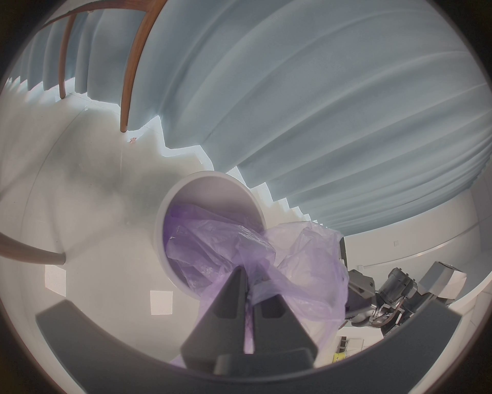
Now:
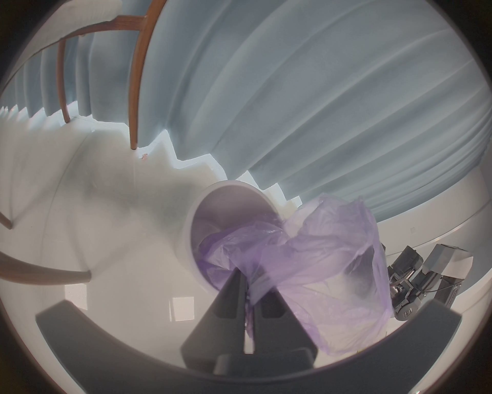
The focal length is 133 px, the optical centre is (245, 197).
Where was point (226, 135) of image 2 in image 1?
[218, 127]
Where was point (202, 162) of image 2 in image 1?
[190, 152]
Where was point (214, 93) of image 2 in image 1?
[210, 82]
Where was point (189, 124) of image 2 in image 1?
[181, 111]
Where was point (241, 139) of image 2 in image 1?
[233, 133]
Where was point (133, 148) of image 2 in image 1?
[122, 130]
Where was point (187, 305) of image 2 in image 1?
[165, 299]
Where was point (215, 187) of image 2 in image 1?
[198, 176]
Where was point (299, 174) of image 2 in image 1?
[289, 176]
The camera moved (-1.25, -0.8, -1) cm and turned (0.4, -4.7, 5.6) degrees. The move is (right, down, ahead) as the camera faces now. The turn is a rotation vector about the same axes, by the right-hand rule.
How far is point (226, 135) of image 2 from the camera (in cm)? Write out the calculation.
Same point in image 1: (218, 127)
Lens distortion: too large to triangulate
Estimated depth ~ 43.7 cm
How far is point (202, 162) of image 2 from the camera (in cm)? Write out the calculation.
Same point in image 1: (190, 152)
Lens distortion: small
With the camera's turn undone = (190, 152) rotated by (-0.4, 4.7, -5.6) degrees = (199, 159)
Disparity in x = 199 - 202 = -3 px, too small to triangulate
Estimated depth ~ 50.6 cm
